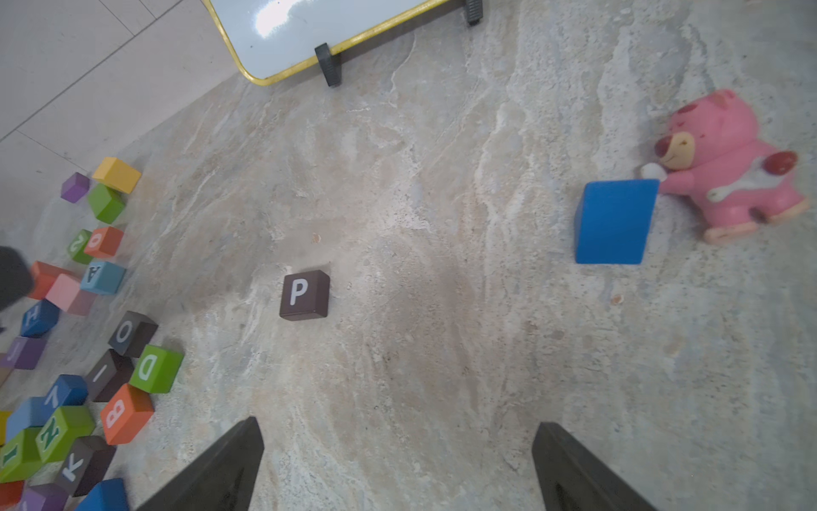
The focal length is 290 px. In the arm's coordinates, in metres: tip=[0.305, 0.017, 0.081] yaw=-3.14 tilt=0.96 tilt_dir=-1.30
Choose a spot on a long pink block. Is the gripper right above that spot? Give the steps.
Long pink block: at (75, 300)
Where the gripper would land: (445, 428)
Error right in the picture ≈ -0.389 m
Error up in the picture ≈ 0.108 m
Picture right, in the arm's axes = (cos(yaw), sin(yaw)) = (cos(-3.14), sin(-3.14)) = (-1.000, -0.002)
Picture up, in the arm's axes = (-sin(yaw), cos(yaw)) = (0.002, -1.000)
Move = error right × picture right + error up × picture up = -0.389 × (-1.000, -0.002) + 0.108 × (0.002, -1.000) = (0.389, -0.107) m
New position = tip + move = (0.305, 0.017) + (0.389, -0.107) = (0.694, -0.090) m
Distance to move = √(0.389² + (-0.107)²) = 0.403 m
Lined up (within 0.02 m)? 0.403 ≥ 0.02, so no
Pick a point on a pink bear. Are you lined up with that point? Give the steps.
Pink bear: at (730, 171)
Where the gripper would land: (445, 428)
Error right in the picture ≈ 0.143 m
Error up in the picture ≈ 0.100 m
Picture right, in the arm's axes = (cos(yaw), sin(yaw)) = (cos(-3.14), sin(-3.14)) = (-1.000, -0.002)
Picture up, in the arm's axes = (-sin(yaw), cos(yaw)) = (0.002, -1.000)
Move = error right × picture right + error up × picture up = 0.143 × (-1.000, -0.002) + 0.100 × (0.002, -1.000) = (-0.143, -0.100) m
New position = tip + move = (0.305, 0.017) + (-0.143, -0.100) = (0.162, -0.083) m
Distance to move = √((-0.143)² + (-0.100)²) = 0.174 m
Lined up (within 0.02 m)? 0.174 ≥ 0.02, so no
